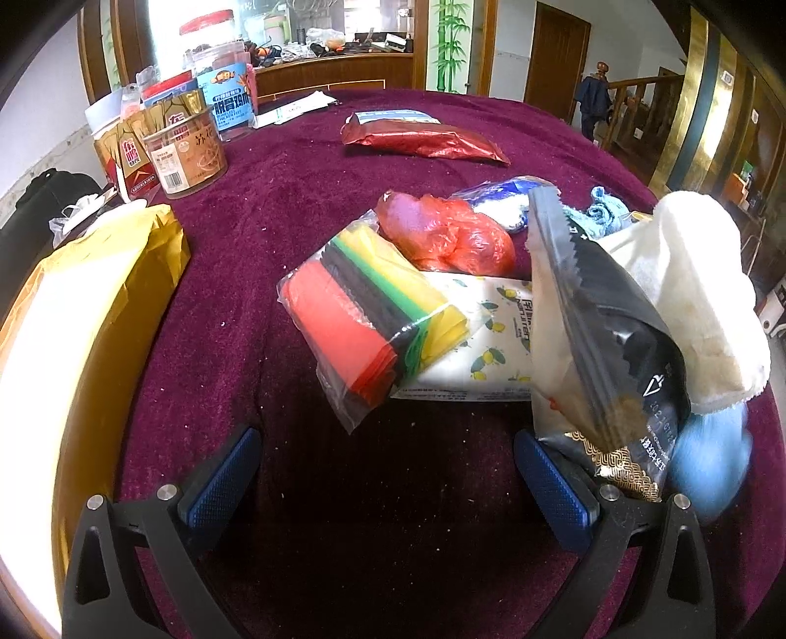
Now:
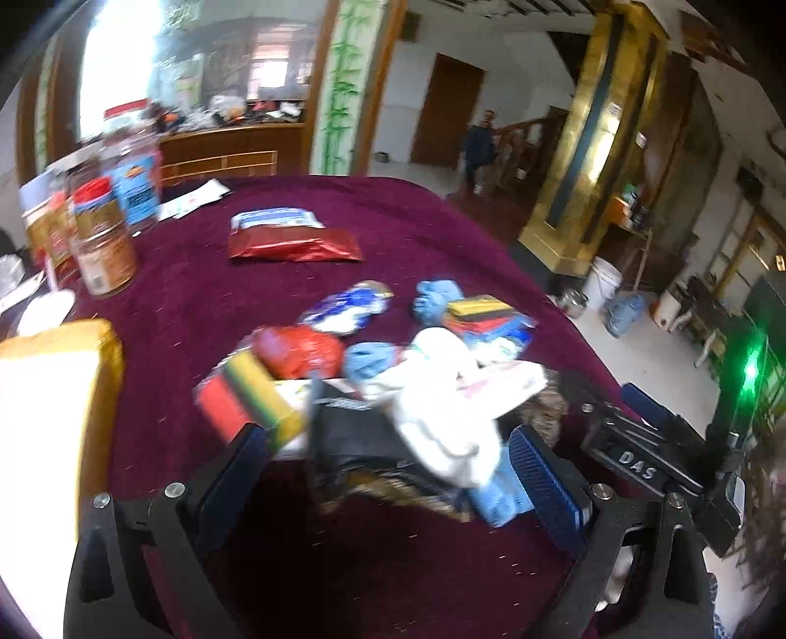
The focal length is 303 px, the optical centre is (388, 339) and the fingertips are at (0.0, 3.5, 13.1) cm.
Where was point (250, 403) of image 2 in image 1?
[376, 290]
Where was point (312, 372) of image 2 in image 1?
[469, 263]
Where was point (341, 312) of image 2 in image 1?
[502, 199]
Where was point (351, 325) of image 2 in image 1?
[517, 217]
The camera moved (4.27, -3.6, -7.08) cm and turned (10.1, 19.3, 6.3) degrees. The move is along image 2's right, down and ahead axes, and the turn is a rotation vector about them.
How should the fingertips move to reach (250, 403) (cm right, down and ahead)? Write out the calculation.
Same point in image 1: (376, 290)
Lens distortion: too large to triangulate
Estimated depth ≈ 17.2 cm
Right of the camera ≈ -8.6 cm
Down from the camera ≈ 4.0 cm
Offset = (right, down, depth) - fingertips = (-8.6, 4.0, 17.2) - (0.0, 3.5, 13.1) = (-8.6, 0.5, 4.1) cm
Between the fingers? no
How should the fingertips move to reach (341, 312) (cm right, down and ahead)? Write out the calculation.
Same point in image 1: (502, 199)
Lens distortion: too large to triangulate
Estimated depth ≈ 25.7 cm
Right of the camera = (x - centre x) × depth / focal length = (341 - 388) × 25.7 / 303 = -4.0 cm
Down from the camera = (y - centre y) × depth / focal length = (312 - 339) × 25.7 / 303 = -2.3 cm
Offset = (right, down, depth) - fingertips = (-4.0, -2.3, 25.7) - (0.0, 3.5, 13.1) = (-4.0, -5.8, 12.6) cm
Between the fingers? no
